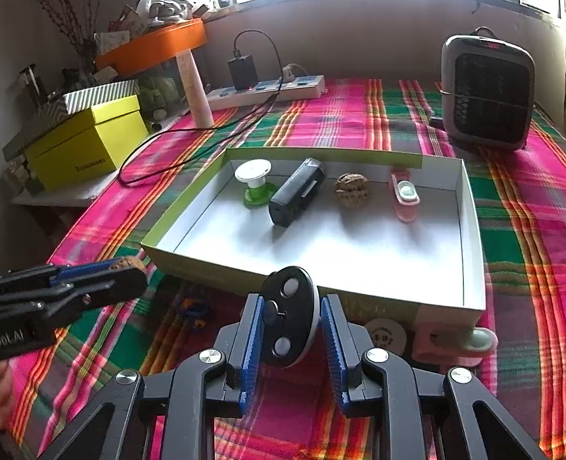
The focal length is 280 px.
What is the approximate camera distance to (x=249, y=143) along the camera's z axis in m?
0.37

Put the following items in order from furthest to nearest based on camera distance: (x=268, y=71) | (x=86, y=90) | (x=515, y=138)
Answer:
(x=268, y=71)
(x=86, y=90)
(x=515, y=138)

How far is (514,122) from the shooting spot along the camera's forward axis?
0.709 ft

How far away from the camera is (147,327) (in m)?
0.19

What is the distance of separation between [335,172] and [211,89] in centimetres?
59.5

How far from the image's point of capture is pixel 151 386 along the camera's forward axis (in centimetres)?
6.8

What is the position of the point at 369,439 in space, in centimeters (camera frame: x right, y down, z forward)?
(4.5, 11.1, 11.2)

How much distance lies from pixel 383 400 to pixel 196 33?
74.1cm

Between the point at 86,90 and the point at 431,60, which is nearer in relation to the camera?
the point at 86,90

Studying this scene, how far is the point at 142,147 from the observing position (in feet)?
1.56

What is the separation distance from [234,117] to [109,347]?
1.368 ft

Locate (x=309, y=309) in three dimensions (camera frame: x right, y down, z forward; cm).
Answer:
(1.0, 3.1, 10.7)

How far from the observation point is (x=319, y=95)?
45.3 centimetres

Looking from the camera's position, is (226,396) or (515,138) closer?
(226,396)

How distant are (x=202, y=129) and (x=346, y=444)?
1.504ft

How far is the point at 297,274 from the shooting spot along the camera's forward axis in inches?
4.73

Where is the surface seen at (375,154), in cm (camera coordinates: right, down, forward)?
(8.2, -6.8, 23.3)

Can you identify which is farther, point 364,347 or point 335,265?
point 335,265

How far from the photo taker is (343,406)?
6.5 cm

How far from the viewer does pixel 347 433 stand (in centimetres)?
11.7

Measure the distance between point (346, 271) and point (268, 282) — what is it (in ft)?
0.26

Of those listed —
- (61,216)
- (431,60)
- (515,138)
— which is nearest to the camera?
(515,138)

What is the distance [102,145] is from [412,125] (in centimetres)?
49.3
